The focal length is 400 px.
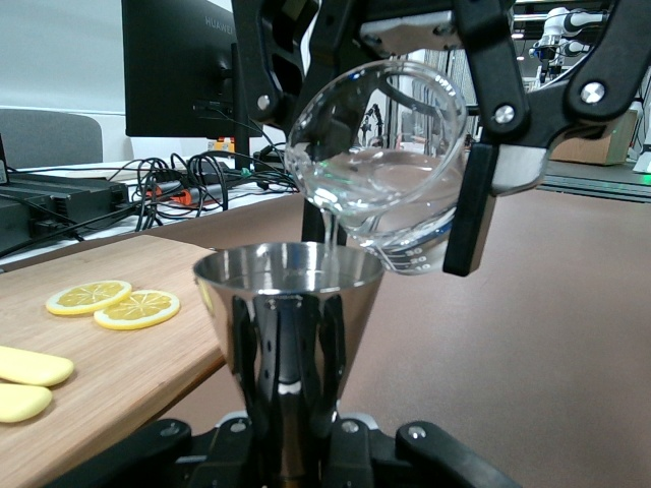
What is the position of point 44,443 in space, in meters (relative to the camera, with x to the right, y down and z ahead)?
(-0.129, 0.089, 0.177)

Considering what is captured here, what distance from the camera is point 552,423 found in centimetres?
23.3

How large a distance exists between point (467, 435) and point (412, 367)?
65mm

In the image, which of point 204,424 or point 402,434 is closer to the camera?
point 402,434

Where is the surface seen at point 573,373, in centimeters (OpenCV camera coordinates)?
(17.7, 9.1, 28.3)

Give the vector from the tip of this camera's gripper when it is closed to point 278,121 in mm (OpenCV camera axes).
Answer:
(-12, -117, 6)

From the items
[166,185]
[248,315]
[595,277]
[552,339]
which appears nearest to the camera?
[248,315]

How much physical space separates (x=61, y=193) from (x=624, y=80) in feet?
1.95

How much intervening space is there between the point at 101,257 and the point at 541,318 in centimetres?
43.5

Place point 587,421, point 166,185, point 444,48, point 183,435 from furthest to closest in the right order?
point 166,185 → point 587,421 → point 444,48 → point 183,435

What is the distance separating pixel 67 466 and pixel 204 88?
954 millimetres

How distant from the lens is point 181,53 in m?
0.88

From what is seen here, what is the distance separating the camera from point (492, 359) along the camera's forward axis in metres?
0.29

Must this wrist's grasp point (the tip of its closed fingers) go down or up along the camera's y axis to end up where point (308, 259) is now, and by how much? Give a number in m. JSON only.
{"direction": "up", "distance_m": 0.058}

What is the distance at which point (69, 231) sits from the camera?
0.48m

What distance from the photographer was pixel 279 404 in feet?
0.31

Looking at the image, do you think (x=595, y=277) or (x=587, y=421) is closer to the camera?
(x=587, y=421)

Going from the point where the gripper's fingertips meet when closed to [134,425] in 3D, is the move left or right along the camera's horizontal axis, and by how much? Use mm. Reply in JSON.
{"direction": "left", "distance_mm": 92}

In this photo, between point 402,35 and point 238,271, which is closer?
point 238,271

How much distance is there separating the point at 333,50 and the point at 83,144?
1.92 metres

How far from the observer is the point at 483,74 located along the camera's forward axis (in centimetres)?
13.3

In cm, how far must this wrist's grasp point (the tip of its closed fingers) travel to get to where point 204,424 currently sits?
8.4

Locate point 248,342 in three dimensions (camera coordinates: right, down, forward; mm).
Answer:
(-18, 21, 89)

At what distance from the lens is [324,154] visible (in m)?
0.15

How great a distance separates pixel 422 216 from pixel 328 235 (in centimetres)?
4.2

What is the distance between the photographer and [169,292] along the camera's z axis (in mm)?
331

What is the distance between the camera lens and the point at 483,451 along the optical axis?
209 mm
